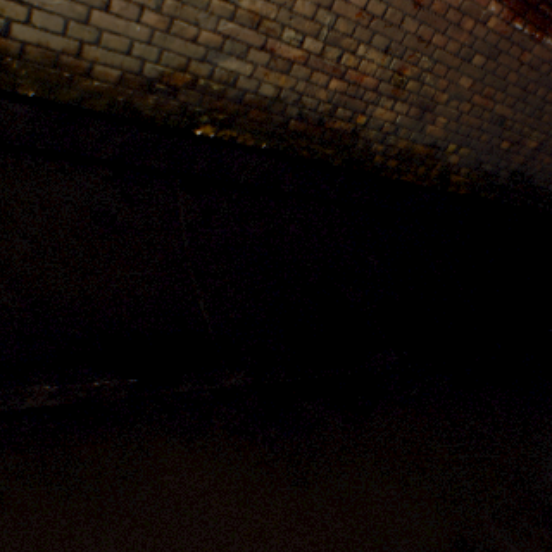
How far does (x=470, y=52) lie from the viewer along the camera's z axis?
3990 millimetres

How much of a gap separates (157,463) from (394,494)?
1.23 metres

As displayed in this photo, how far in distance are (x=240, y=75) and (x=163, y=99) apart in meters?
0.49

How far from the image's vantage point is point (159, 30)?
3187 millimetres

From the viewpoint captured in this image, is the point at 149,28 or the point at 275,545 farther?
the point at 149,28

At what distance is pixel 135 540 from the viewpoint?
231 cm

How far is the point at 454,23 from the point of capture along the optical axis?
3.77m

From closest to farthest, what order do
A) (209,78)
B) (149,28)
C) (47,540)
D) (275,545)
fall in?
(47,540)
(275,545)
(149,28)
(209,78)

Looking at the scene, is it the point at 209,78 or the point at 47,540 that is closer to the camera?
the point at 47,540

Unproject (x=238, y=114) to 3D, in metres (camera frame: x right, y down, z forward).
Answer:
(-0.20, -1.05, 3.71)

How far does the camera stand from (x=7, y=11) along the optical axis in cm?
292

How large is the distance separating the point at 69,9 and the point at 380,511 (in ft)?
9.71

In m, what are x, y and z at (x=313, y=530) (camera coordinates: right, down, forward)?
(0.20, 1.18, 2.58)

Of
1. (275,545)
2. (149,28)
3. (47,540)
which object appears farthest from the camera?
(149,28)

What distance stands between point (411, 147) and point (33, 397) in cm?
325

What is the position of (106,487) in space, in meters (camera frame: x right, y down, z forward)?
(-0.65, 0.86, 2.44)

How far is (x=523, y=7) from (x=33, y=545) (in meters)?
4.36

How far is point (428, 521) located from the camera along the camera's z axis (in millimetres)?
2840

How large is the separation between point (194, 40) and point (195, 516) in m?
2.50

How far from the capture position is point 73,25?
3.04 m

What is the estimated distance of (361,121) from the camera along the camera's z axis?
4.09 metres

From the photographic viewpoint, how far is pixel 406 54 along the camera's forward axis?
12.5 ft
